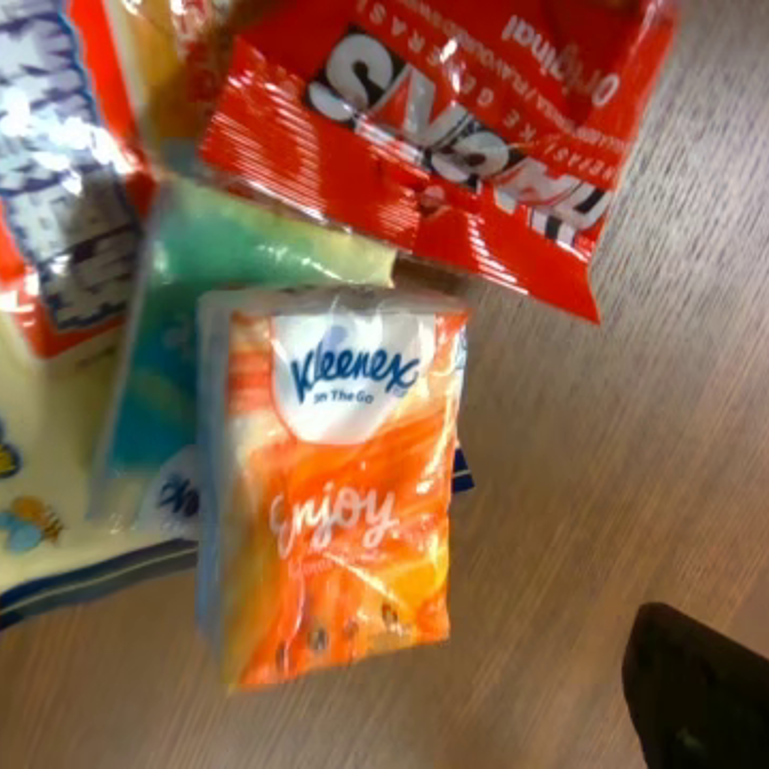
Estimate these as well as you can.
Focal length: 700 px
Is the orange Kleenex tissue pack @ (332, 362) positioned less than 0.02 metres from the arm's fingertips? No
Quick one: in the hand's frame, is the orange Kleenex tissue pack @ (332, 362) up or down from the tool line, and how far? Up 0.022 metres
